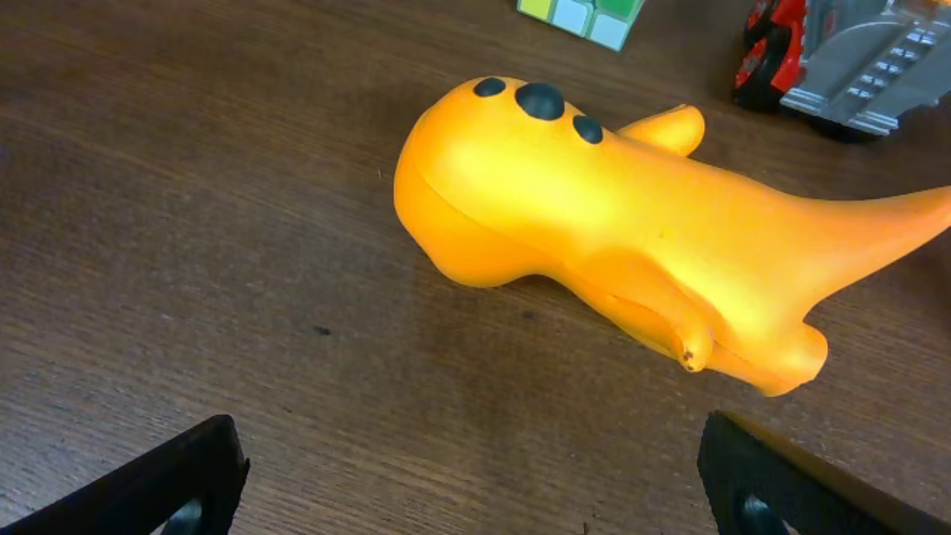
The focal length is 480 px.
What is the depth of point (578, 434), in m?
0.165
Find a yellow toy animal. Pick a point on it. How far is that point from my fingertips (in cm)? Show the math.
Where the fingertips would meet: at (472, 438), depth ≈ 9.5 cm
Yellow toy animal: at (699, 254), depth ≈ 12.8 cm
Forward = object depth − fingertip depth = 12.8 − 9.5 = 3.3 cm
Right of the fingertips ≈ 6.0 cm
Down from the fingertips ≈ -3.7 cm
Straight-line distance = √(forward² + right² + down²) = √(3.3² + 6.0² + (-3.7)²) = 7.8 cm
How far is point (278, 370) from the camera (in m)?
0.166
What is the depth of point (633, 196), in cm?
13.0
